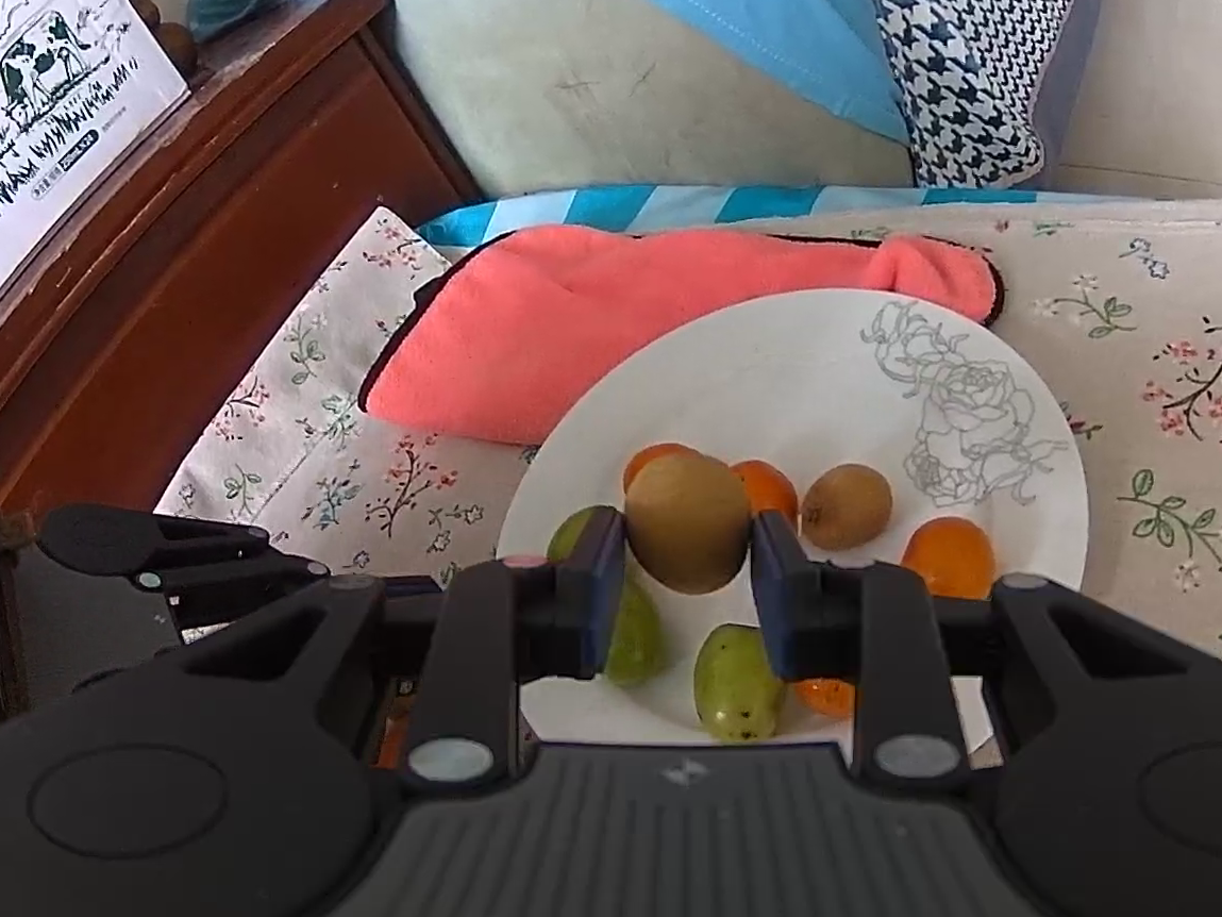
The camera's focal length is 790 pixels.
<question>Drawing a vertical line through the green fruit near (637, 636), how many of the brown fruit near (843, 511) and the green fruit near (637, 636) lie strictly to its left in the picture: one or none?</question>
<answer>none</answer>
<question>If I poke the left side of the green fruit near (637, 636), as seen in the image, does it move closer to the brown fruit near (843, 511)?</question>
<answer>yes</answer>
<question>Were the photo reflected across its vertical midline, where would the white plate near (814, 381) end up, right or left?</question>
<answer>left</answer>
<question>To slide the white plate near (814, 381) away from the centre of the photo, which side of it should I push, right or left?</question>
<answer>left</answer>
